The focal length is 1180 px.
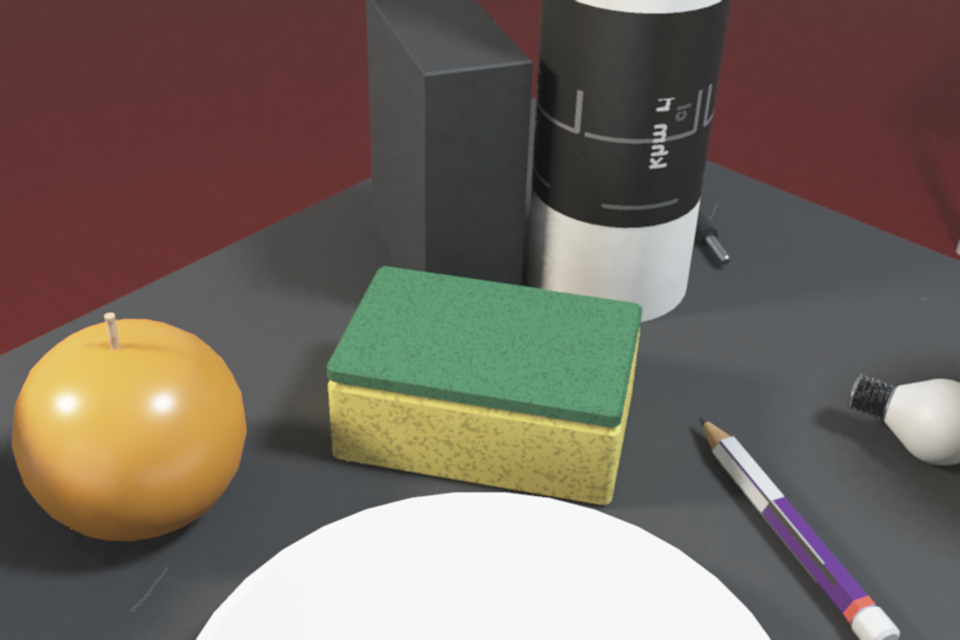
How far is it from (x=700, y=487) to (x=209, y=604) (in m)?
0.146

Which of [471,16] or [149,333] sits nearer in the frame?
[149,333]

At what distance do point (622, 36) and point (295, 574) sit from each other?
0.184m

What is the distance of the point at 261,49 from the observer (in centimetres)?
239.2

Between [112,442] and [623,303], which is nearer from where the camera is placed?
[112,442]

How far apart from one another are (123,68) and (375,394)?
2.137 m

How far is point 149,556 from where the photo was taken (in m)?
0.325

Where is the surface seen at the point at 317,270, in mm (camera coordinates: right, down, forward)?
(-61, -19, 441)

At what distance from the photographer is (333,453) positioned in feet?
1.168

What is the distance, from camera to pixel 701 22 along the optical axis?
14.08 inches

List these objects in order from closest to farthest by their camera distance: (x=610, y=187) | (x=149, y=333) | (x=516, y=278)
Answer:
(x=149, y=333) → (x=610, y=187) → (x=516, y=278)

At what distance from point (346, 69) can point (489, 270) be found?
1988mm

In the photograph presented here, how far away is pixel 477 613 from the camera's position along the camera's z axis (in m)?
0.304

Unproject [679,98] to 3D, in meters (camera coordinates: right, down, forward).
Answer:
(0.063, -0.070, 0.370)

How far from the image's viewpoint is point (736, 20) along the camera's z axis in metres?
2.580

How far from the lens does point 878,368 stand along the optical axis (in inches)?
15.79

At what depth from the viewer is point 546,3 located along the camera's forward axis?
0.372 meters

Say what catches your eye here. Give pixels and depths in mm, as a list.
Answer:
- sponge (486, 383): 331 mm
- box (448, 138): 376 mm
